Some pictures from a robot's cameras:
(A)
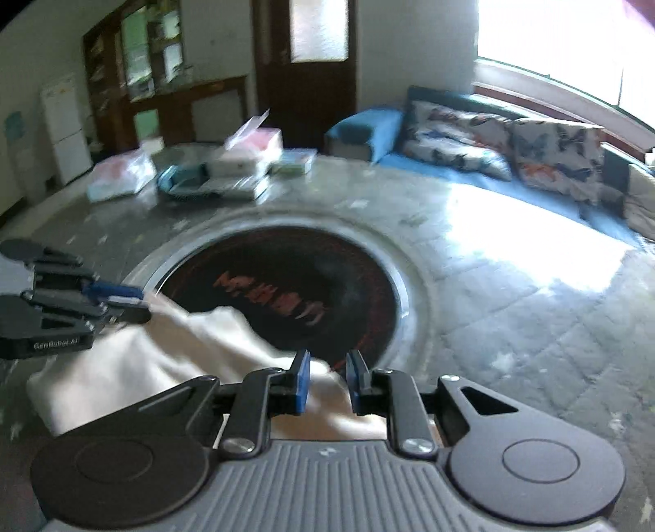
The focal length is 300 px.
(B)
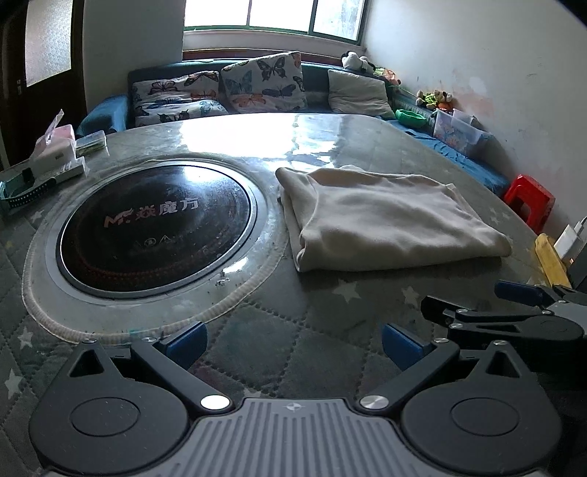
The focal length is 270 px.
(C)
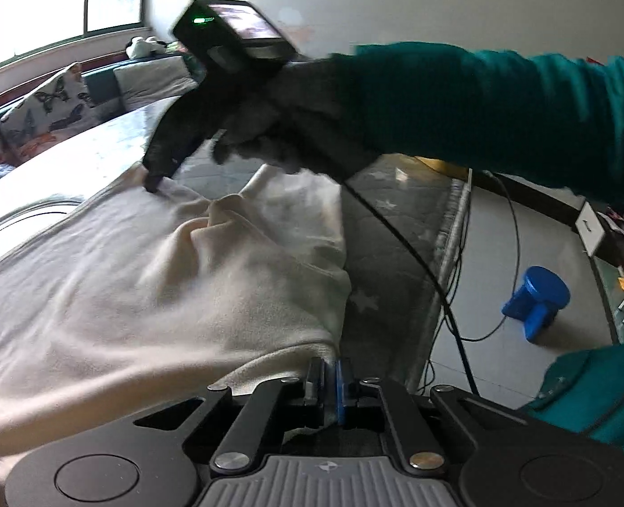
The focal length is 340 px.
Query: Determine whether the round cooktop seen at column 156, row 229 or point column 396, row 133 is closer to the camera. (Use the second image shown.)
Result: Looking at the round cooktop seen at column 156, row 229 and point column 396, row 133, what sits nearer the lens is the round cooktop seen at column 156, row 229.
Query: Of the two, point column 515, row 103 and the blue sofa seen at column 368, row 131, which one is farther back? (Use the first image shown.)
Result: Between point column 515, row 103 and the blue sofa seen at column 368, row 131, the more distant from the lens is point column 515, row 103.
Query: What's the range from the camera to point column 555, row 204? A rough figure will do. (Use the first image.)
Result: From the lens, point column 555, row 204 is about 1168 millimetres away.
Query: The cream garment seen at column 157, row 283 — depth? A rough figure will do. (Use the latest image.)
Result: The range from the camera to the cream garment seen at column 157, row 283 is 216 millimetres.
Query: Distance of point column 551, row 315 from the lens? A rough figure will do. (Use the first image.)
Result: The camera depth at point column 551, row 315 is 233 millimetres.
